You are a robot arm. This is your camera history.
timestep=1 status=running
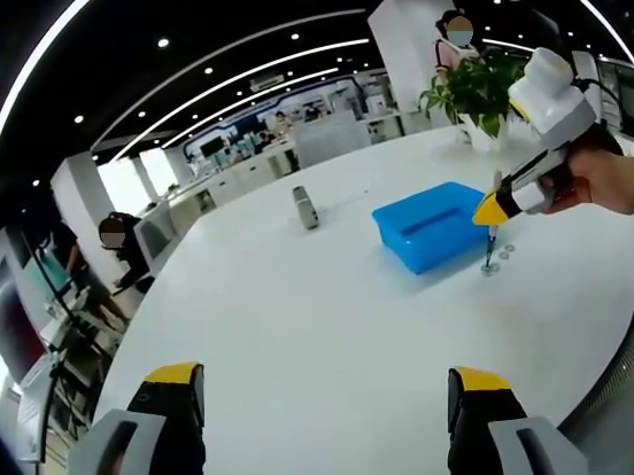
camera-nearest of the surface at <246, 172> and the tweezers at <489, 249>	the tweezers at <489, 249>
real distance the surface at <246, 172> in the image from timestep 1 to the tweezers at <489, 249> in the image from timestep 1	104 in
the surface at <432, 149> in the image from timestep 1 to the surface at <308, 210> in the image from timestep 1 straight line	22 in
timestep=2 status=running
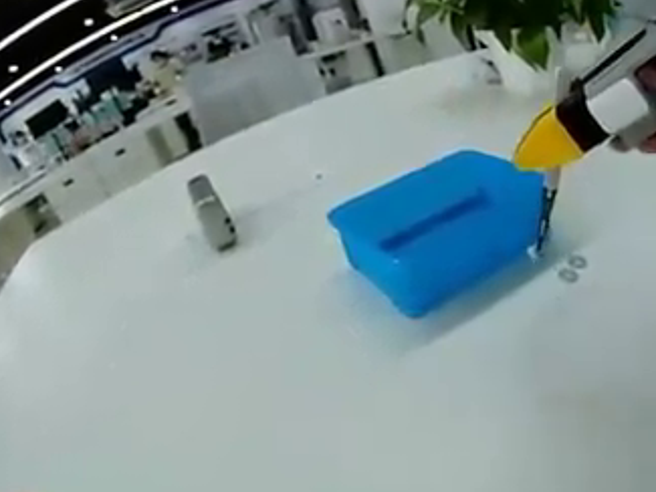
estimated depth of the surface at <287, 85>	67 in
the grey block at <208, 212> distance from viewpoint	19 in
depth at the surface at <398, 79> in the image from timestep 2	42 in
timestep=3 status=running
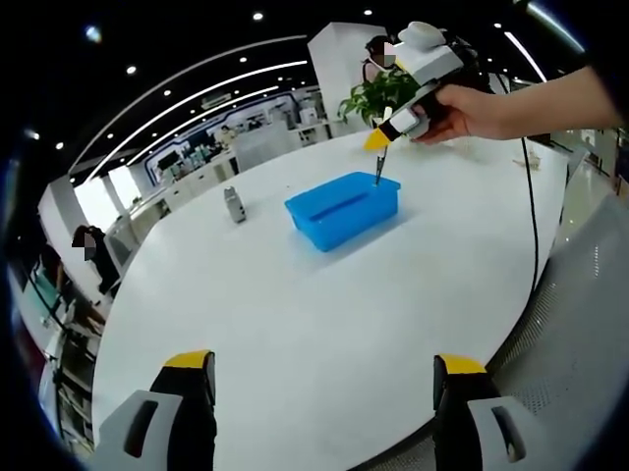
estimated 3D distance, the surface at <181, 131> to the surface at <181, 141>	11 in
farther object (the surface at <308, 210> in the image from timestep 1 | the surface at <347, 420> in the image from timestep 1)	the surface at <308, 210> in the image from timestep 1
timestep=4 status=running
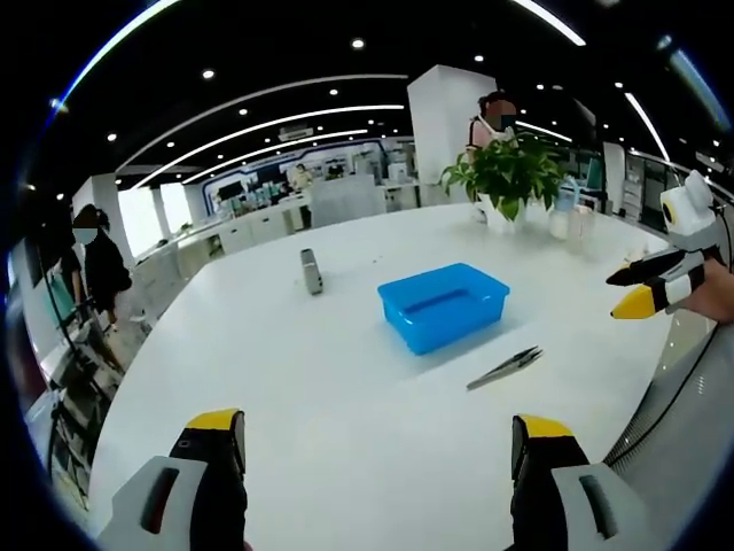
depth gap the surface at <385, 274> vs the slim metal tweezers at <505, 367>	11 in
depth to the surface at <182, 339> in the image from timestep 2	15 in
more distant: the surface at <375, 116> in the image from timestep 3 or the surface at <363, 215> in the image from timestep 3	the surface at <375, 116> in the image from timestep 3
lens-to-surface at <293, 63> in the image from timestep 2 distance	67 in
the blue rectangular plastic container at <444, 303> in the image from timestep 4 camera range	16 in
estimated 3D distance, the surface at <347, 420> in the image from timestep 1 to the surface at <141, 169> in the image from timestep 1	244 in
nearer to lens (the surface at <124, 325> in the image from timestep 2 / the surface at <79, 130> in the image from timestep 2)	the surface at <124, 325> in the image from timestep 2
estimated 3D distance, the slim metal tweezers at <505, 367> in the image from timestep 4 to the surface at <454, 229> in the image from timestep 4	25 in
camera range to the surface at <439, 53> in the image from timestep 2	118 in
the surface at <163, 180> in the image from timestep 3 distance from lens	148 in
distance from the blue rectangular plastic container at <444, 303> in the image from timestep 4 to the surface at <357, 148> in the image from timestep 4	222 in
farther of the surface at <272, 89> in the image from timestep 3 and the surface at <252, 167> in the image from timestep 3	the surface at <272, 89> in the image from timestep 3
